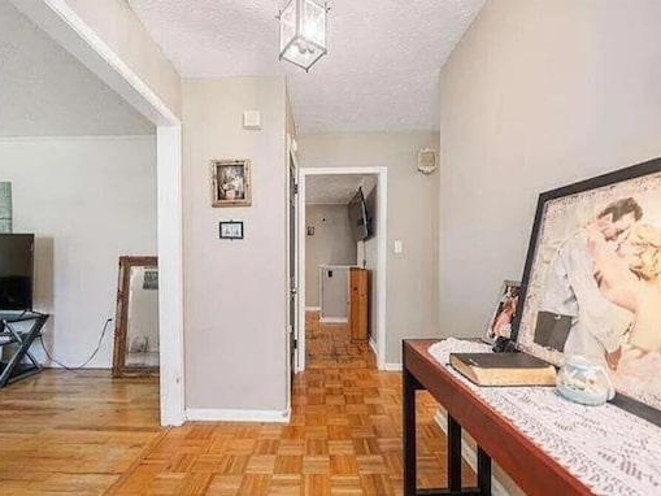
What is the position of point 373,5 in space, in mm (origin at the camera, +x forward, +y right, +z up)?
(1961, 199, 1135)

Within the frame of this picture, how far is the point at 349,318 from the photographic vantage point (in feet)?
17.6

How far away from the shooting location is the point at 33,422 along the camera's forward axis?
2.60 m

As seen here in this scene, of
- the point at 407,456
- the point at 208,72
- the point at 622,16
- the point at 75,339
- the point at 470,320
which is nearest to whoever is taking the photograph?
the point at 622,16

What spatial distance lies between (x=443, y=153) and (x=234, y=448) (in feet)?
7.01

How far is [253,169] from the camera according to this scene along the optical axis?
2702 mm

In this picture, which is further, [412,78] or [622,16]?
[412,78]

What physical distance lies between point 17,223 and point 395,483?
156 inches

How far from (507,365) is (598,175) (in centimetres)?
59

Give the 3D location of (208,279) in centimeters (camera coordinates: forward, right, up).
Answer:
(270, -80, -21)

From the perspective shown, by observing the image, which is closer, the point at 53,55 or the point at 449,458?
the point at 449,458

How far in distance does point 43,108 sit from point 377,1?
2.63m

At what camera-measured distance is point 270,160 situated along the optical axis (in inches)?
107

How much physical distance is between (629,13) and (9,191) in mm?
4598

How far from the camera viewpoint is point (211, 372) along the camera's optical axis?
2.70m

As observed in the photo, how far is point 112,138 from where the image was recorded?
3.80m

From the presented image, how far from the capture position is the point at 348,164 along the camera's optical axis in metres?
3.96

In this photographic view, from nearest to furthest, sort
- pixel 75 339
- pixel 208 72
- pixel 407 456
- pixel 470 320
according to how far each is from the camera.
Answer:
pixel 407 456 < pixel 470 320 < pixel 208 72 < pixel 75 339

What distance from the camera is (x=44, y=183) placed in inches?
150

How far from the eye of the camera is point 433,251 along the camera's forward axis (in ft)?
12.9

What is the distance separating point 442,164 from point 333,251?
18.4ft

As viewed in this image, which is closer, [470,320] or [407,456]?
[407,456]

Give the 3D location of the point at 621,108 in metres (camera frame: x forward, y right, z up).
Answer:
(1.12, 0.76, 0.36)
